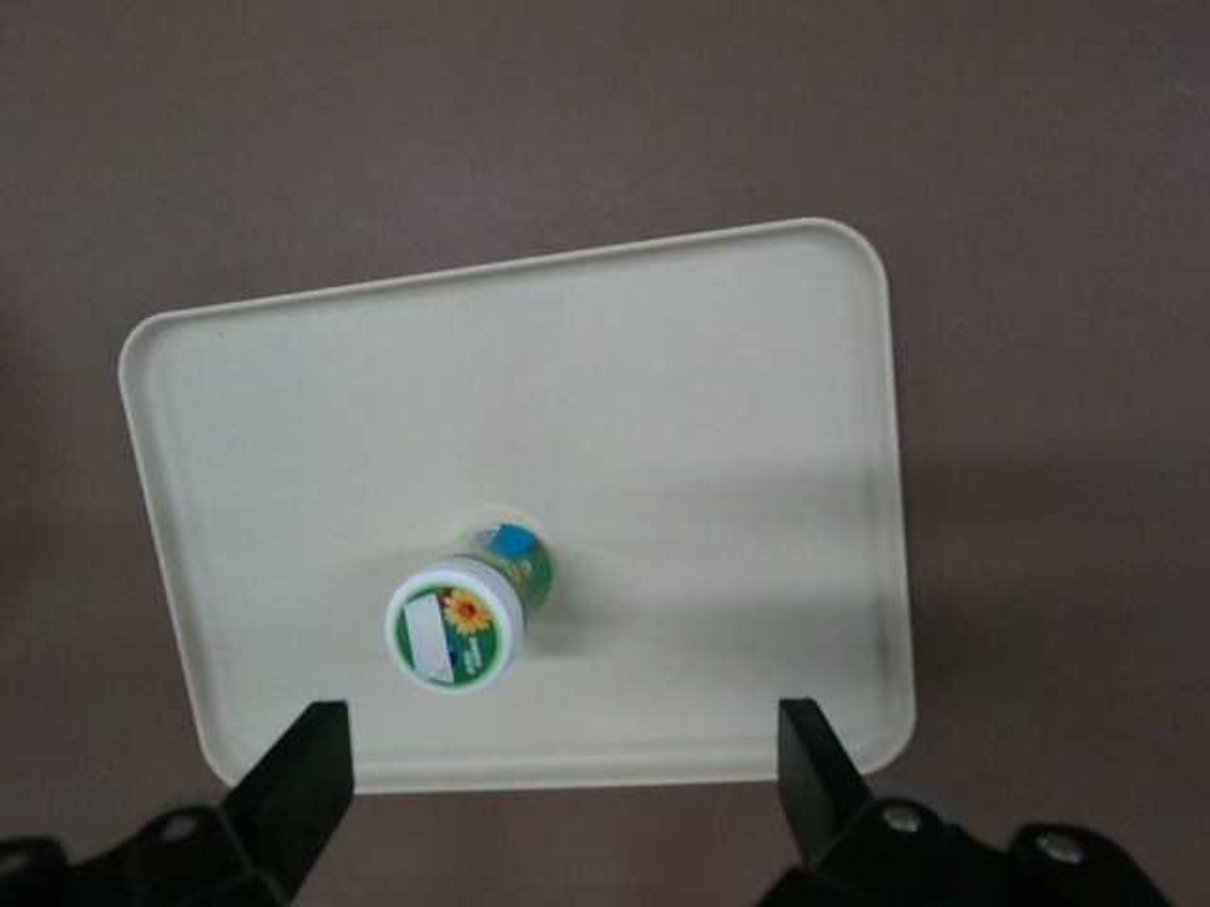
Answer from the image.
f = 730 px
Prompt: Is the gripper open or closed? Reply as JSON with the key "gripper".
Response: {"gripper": "open"}

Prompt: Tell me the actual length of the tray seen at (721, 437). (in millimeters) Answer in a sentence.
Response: The overall length of the tray seen at (721, 437) works out to 388 millimeters.

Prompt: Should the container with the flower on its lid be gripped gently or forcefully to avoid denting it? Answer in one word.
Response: Gently

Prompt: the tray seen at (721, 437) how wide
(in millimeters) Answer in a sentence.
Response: The real width of the tray seen at (721, 437) is roughly 275 millimeters.

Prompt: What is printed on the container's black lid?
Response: The lid isn't black; it has a white rim and a green label with a yellow-orange flower, a white patch and some small text.

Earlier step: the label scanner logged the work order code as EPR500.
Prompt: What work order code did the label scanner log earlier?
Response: The label scanner logged the work order code EPR500.

